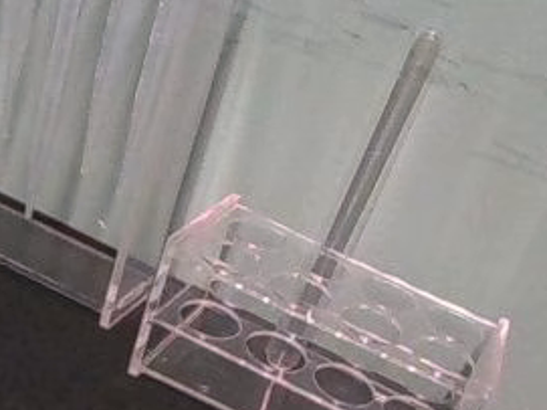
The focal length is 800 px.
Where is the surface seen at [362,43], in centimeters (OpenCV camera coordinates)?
(4.4, -7.8, 39.3)

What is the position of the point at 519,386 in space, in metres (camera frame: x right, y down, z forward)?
(0.132, 0.097, 0.410)

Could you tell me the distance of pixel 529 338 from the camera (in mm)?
401

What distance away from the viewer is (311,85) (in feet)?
1.34

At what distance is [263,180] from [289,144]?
26mm

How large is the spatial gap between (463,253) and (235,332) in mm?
125

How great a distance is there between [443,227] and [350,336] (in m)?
0.07

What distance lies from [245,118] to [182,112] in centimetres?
3.6

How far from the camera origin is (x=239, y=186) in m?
0.44

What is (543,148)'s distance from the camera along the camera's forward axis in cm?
37.3

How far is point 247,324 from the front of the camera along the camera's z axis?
423mm

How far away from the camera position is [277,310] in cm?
42.1

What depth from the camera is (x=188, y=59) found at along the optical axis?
425 millimetres

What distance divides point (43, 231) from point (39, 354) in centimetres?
11.1

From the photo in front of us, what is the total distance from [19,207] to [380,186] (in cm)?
22.2

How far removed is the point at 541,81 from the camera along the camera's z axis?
1.200ft

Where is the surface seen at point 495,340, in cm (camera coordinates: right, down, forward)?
(10.8, 6.6, 37.6)

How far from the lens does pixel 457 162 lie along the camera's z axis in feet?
1.28
